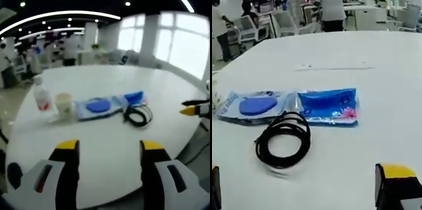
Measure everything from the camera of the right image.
End to end, the blue pouch near x=328, y=106 spans about 5.0 inches.
In this image, the depth of the blue pouch near x=328, y=106 is roughly 13.9 inches.
